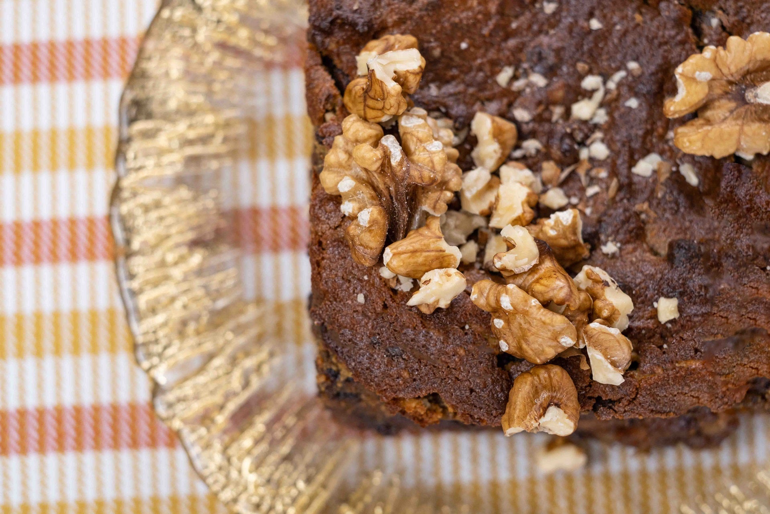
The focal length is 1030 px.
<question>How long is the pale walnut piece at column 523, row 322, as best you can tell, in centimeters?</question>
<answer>2 cm.</answer>
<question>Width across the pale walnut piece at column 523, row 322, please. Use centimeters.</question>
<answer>1 cm.</answer>
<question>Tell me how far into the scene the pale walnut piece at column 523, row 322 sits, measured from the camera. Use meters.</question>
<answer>0.19 m.</answer>
